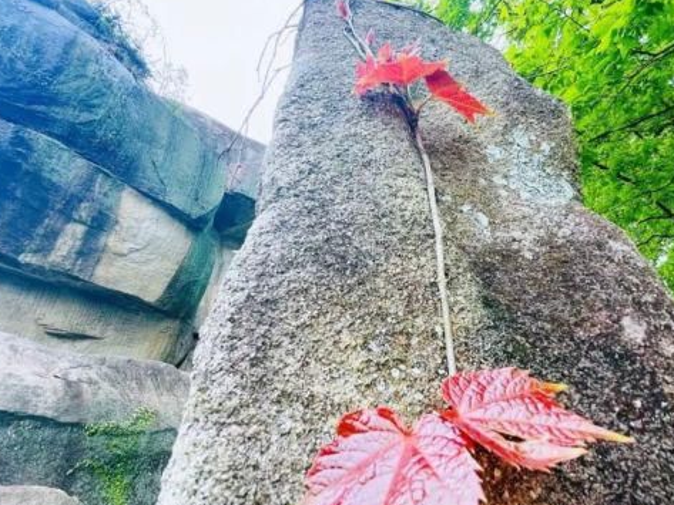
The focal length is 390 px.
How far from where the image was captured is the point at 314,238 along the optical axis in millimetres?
1087

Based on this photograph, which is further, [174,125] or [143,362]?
[174,125]

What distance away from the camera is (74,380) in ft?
12.7

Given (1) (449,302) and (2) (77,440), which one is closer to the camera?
(1) (449,302)

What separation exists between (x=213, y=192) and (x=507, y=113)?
5913mm

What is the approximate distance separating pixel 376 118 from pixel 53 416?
3796 mm

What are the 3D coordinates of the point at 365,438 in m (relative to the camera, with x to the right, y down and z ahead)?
(0.05, 0.31, 0.63)

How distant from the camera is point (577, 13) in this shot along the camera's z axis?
2150 mm

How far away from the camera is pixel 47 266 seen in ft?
16.4

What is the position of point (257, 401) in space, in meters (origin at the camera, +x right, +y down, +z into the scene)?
(-0.15, 0.30, 0.77)

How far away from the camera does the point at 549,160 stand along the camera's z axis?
1.39m

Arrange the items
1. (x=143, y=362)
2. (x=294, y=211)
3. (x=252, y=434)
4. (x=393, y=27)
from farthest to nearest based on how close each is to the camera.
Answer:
(x=143, y=362), (x=393, y=27), (x=294, y=211), (x=252, y=434)

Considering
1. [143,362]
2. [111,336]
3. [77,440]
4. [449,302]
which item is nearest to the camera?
[449,302]

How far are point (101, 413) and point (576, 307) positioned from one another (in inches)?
167

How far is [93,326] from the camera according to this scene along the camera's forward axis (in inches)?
220

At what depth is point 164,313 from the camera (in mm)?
6239

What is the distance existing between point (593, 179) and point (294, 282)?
3037 millimetres

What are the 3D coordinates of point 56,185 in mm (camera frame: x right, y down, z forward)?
(-3344, -783, 5044)

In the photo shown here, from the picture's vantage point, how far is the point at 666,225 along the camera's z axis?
13.0 ft

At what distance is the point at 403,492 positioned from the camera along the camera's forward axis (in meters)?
0.52

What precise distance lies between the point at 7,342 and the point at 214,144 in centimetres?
471

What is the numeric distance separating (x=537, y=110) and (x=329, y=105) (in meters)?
0.84

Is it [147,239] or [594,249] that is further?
[147,239]
